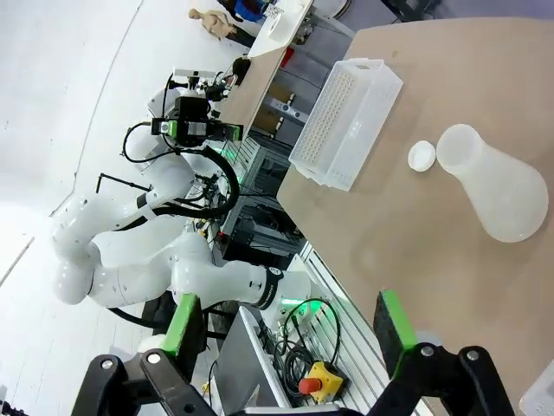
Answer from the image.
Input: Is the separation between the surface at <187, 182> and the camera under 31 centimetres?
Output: no
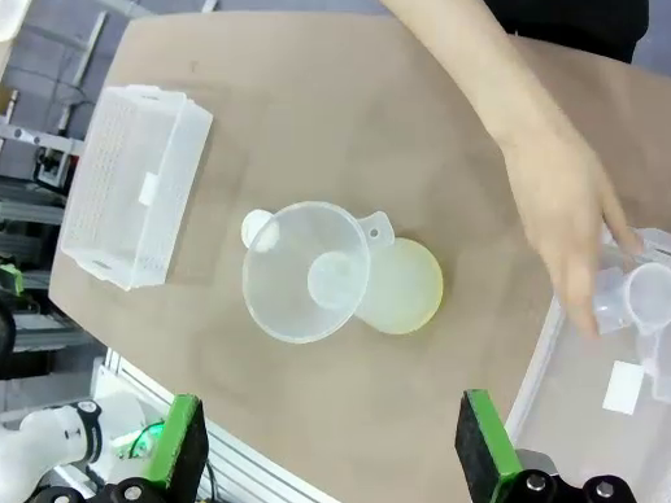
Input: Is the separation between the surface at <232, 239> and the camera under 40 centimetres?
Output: no
